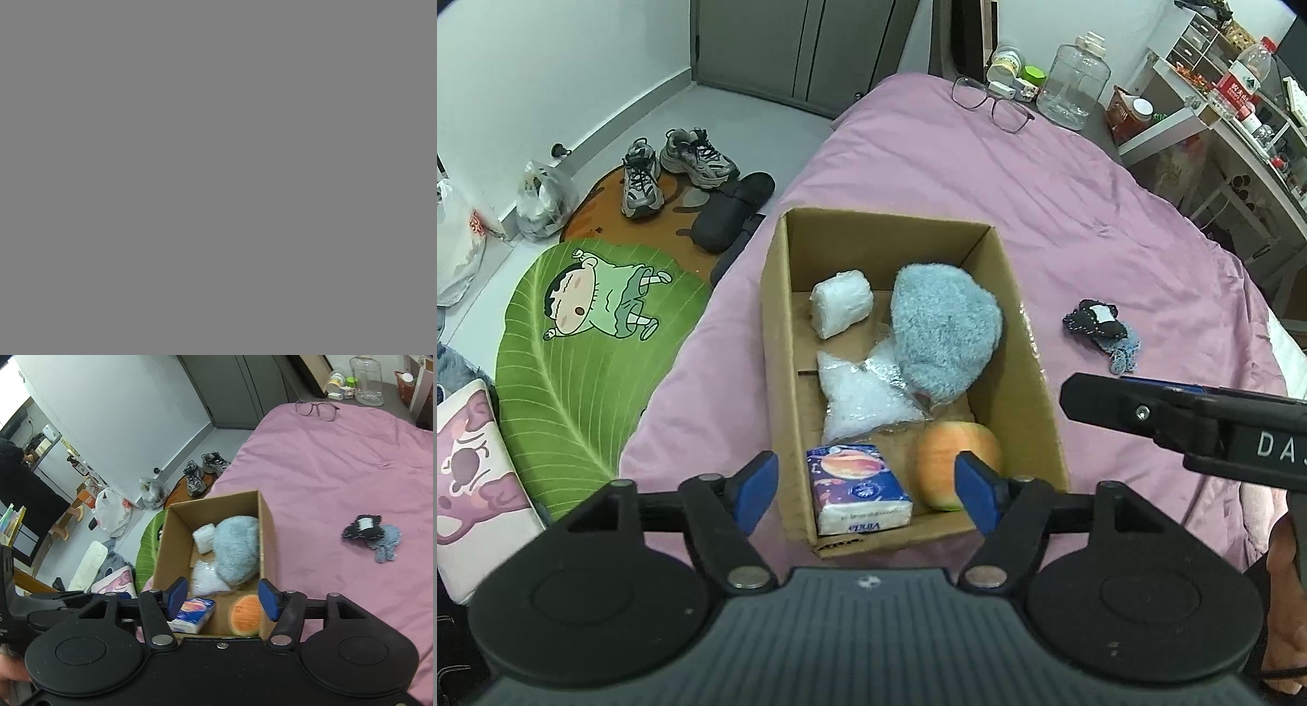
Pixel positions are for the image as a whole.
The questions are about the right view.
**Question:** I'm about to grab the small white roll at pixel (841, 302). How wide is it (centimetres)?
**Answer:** About 4.7 centimetres.

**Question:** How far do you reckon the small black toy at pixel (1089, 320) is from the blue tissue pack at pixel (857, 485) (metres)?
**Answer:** About 0.283 metres apart.

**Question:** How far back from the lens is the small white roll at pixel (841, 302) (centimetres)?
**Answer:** The small white roll at pixel (841, 302) sits about 27.9 centimetres away.

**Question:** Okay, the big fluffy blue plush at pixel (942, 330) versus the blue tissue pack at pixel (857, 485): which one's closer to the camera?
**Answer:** The blue tissue pack is the nearer one.

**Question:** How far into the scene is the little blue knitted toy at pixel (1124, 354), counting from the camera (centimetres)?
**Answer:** Close to 35.5 centimetres.

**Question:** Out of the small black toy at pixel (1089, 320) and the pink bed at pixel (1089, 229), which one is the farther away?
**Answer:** Farther: the pink bed

